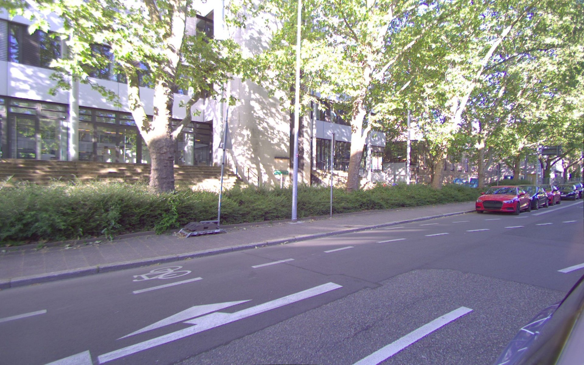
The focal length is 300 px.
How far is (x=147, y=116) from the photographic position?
28.9 feet

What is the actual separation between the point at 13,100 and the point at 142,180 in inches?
666

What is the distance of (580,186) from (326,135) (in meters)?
24.7

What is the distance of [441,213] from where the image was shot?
13934 millimetres

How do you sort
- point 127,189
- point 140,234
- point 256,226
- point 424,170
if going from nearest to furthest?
point 140,234
point 127,189
point 256,226
point 424,170

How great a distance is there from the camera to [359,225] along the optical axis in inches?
403

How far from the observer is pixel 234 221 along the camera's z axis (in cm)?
936

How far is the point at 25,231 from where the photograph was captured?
6183mm

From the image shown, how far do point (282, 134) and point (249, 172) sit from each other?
3616 mm

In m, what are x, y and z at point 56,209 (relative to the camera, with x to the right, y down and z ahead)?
(-5.11, 0.65, 6.65)

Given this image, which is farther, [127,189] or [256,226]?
[256,226]

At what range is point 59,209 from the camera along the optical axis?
21.9 ft

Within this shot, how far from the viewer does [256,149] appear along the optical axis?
1935 cm

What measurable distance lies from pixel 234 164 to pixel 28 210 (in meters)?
13.1

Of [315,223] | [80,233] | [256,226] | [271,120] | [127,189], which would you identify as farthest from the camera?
[271,120]

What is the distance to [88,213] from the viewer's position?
274 inches

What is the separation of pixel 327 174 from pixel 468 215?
1093 cm

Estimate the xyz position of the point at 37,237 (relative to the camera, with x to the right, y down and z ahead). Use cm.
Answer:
(-535, 120, 645)

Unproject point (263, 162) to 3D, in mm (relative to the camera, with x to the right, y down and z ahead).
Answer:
(-1574, -1012, 19702)

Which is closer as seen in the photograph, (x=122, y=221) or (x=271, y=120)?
(x=122, y=221)

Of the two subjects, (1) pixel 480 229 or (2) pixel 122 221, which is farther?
(1) pixel 480 229

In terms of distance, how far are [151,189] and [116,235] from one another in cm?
147

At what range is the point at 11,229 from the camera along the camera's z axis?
6.05 m
